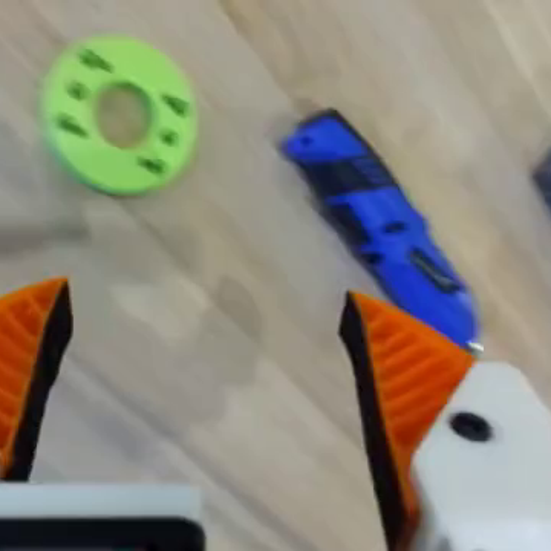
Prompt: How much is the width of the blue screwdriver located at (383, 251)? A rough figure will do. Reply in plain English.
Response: Something like 2 inches.

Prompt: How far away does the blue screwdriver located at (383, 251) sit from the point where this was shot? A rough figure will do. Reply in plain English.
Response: Its depth is about 15 inches.

